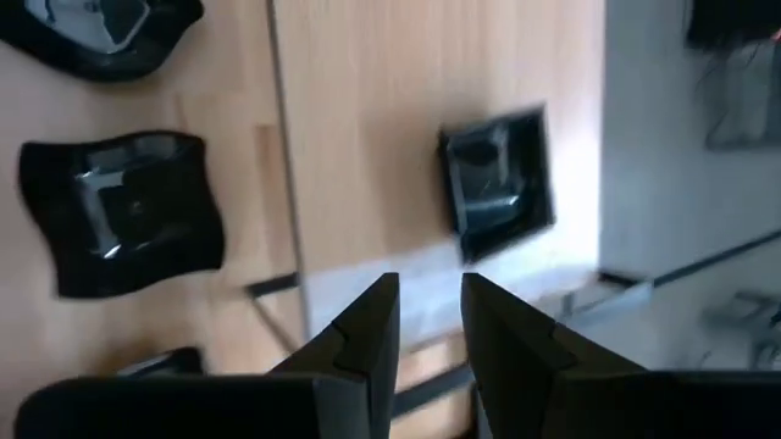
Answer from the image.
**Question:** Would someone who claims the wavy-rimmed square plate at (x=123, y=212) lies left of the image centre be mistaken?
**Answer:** No

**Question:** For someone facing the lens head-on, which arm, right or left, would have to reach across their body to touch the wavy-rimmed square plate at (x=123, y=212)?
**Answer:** Left

